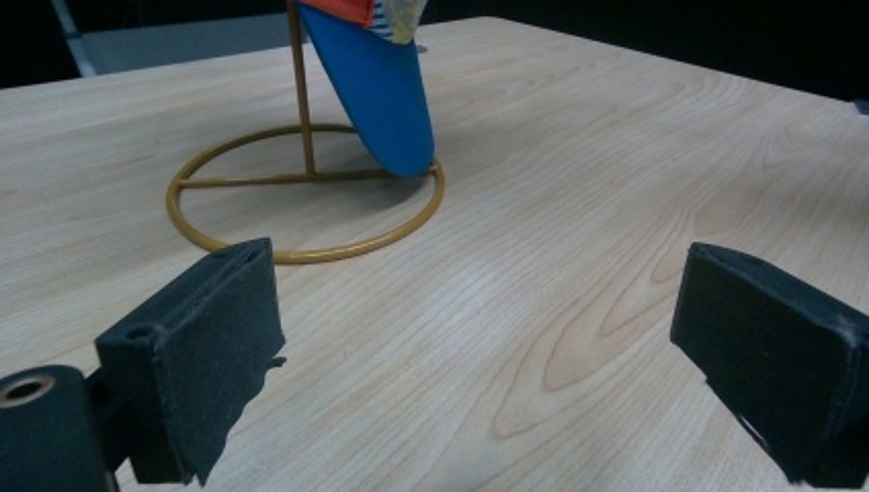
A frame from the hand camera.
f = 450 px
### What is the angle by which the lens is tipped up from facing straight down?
53 degrees

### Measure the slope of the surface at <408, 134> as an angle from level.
71 degrees

